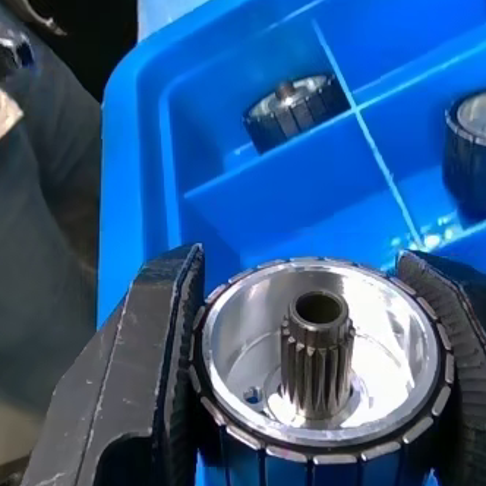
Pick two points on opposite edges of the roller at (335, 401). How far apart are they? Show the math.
Physical size ≈ 3.0 cm
Edges: (199, 401), (447, 401)
Size in pixels = 447 − 199 = 248 px
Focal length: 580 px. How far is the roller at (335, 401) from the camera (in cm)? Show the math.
Distance from the camera = focal length × physical size / size in pixels = 580 × 3.0 / 248 = 7.0 cm
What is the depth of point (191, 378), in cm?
7.4
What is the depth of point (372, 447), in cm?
6.5
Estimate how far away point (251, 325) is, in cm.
8.0
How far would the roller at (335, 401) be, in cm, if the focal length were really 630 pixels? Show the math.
Distance from the camera = focal length × physical size / size in pixels = 630 × 3.0 / 248 = 7.6 cm
